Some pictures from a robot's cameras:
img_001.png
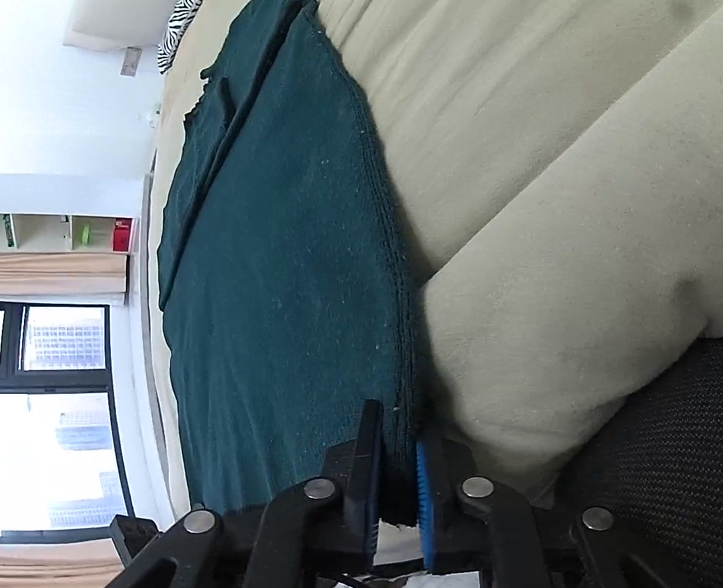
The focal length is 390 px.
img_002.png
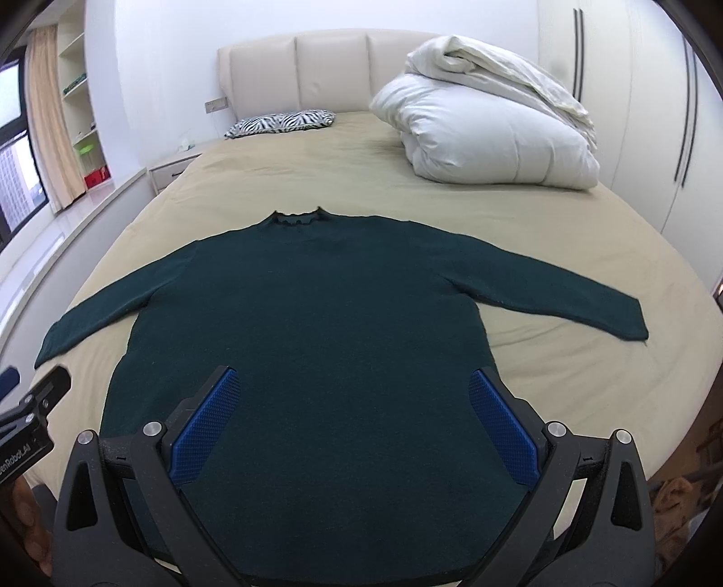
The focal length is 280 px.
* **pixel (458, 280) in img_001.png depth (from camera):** 12.1 centimeters
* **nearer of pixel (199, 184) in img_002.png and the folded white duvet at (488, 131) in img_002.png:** the folded white duvet at (488, 131) in img_002.png
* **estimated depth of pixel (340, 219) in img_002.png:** 52.6 centimeters
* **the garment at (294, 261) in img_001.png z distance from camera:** 22.0 centimeters
